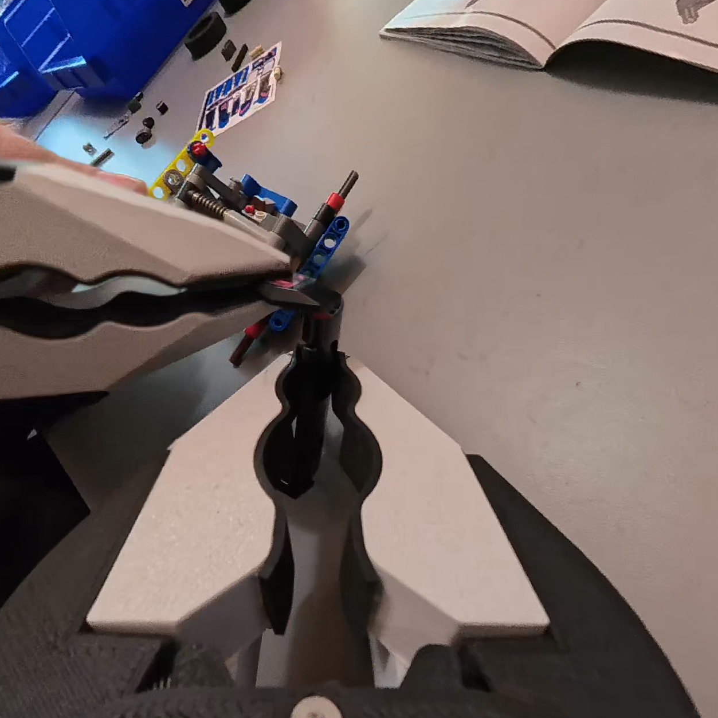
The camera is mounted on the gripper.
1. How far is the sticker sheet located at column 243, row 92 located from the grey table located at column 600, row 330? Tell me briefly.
About 341 mm, straight-line.
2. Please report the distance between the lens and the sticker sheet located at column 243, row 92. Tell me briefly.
374 mm or so.
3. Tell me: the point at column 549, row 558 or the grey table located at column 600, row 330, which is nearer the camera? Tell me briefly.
the point at column 549, row 558
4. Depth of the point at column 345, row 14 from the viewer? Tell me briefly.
Close to 356 mm.
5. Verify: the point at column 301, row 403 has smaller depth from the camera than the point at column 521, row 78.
yep
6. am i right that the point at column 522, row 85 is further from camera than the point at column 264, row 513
yep
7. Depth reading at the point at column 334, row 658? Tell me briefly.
It's roughly 128 mm from the lens.
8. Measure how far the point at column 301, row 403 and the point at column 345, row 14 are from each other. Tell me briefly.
Best guess: 340 mm.
